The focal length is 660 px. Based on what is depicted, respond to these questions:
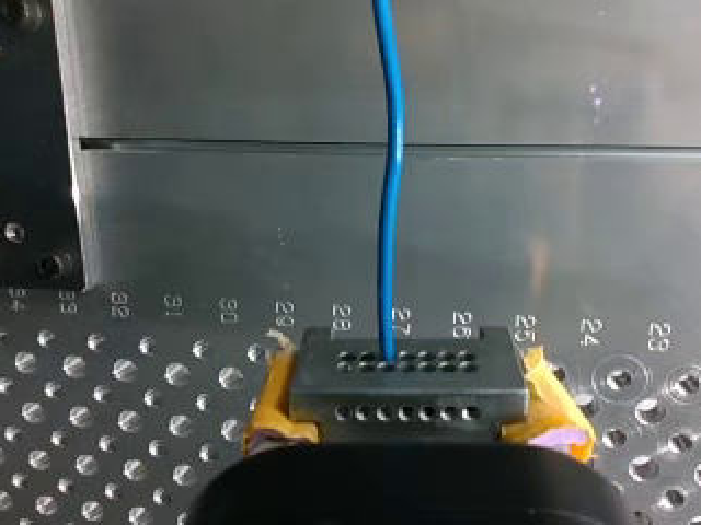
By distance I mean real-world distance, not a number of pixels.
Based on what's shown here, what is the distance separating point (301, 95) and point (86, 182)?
0.08 m

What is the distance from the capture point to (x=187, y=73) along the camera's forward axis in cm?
21.3

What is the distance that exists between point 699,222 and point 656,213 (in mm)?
12

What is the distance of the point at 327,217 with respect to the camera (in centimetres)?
21.3

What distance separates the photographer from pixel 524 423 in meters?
0.11

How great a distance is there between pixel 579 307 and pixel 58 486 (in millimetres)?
208

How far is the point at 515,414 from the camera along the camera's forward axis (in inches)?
4.41

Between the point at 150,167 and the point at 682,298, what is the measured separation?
17.3 cm

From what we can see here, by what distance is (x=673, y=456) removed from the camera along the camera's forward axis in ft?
0.67

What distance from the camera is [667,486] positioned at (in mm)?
206

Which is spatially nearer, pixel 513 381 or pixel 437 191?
pixel 513 381

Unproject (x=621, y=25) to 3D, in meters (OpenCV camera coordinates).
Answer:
(0.075, -0.066, 0.180)

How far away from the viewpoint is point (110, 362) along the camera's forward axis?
0.24 m

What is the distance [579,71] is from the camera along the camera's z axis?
0.18 metres

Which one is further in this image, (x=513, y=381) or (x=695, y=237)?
(x=695, y=237)

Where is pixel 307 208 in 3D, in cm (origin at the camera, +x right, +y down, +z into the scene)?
(-1.4, -1.7, 21.4)

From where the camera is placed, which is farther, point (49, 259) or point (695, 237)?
point (49, 259)
